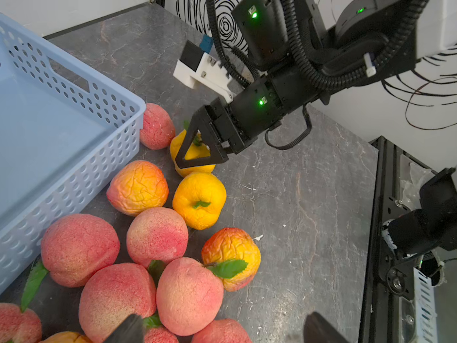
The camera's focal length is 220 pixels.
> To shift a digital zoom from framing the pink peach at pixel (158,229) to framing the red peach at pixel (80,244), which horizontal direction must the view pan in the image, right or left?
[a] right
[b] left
[b]
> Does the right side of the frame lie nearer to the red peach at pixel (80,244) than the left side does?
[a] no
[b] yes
[a]
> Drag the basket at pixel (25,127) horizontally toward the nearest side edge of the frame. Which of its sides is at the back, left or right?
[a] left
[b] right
[b]
